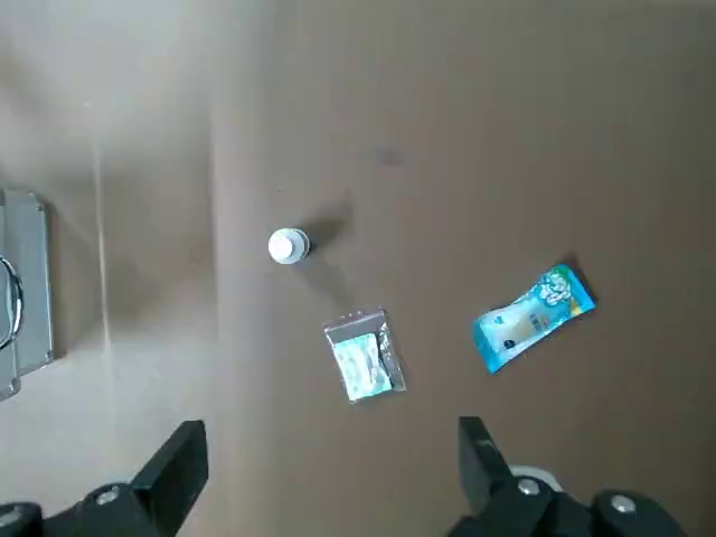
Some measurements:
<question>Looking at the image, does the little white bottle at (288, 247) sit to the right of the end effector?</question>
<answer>No</answer>
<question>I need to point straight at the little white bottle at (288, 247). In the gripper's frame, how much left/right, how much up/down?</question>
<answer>Left by 79 millimetres / up by 39 millimetres</answer>
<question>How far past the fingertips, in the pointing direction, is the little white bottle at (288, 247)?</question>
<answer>373 millimetres</answer>
